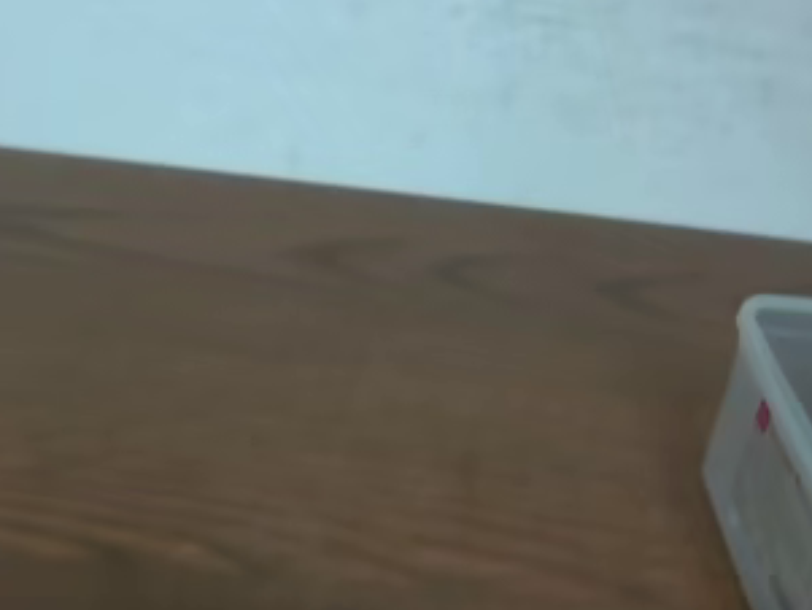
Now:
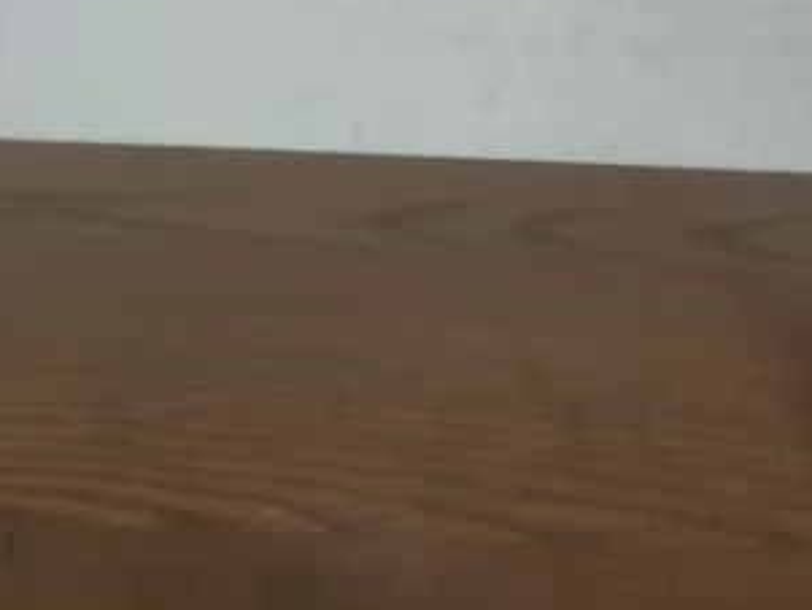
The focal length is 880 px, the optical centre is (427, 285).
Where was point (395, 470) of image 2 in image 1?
[303, 512]
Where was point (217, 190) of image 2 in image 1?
[153, 211]
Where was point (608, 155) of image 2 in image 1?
[526, 200]
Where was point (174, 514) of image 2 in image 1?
[98, 547]
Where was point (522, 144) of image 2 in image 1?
[446, 184]
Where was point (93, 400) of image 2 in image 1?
[25, 429]
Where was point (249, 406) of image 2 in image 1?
[173, 441]
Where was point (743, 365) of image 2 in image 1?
[623, 422]
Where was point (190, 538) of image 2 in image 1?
[112, 571]
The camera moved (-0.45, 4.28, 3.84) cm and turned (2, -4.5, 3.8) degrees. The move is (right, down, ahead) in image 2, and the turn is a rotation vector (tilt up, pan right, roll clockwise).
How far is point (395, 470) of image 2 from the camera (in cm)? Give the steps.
Match in image 1: (303, 512)
Lens distortion: small
Corrected for the turn = (303, 512) rotated by (-2, 4.5, -3.8) degrees = (388, 549)
Shift in y = 549 − 470 = 79 px
Pixels from centre = 549 − 285 = 264 px
Depth = (focal length × move down − pixels from centre × move ahead) / shift = (880 × 4.28 − 264 × 3.84) / 79 = (3766.4 − 1013.76) / 79 = 2752.64 / 79 = 34.8 cm
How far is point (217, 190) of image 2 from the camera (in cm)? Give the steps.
Match in image 1: (153, 211)
Lens distortion: small
Corrected for the turn = (153, 211) rotated by (-2, 4.5, -3.8) degrees = (224, 259)
Shift in y = 259 − 190 = 69 px
Pixels from centre = 259 − 285 = -26 px
Depth = (focal length × move down − pixels from centre × move ahead) / shift = (880 × 4.28 − (-26) × 3.84) / 69 = (3766.4 − (-99.84)) / 69 = 3866.24 / 69 = 56.0 cm
